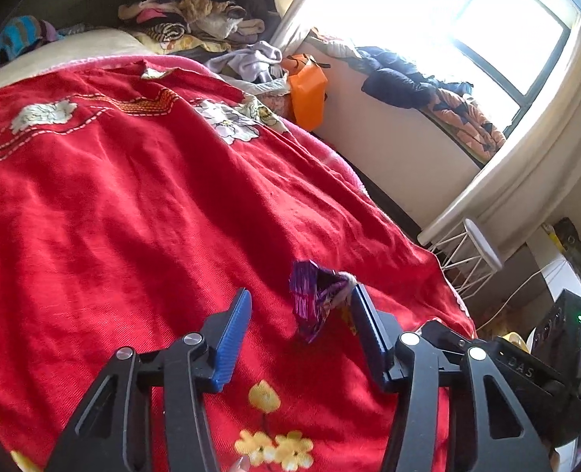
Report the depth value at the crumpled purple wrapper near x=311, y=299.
12 centimetres.
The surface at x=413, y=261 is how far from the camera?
23 centimetres.
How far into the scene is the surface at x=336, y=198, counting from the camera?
24 centimetres.
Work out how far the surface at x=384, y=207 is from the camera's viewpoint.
148 centimetres.
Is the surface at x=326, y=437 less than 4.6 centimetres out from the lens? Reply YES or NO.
NO.
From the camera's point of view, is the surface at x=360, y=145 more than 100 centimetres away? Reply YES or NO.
YES.
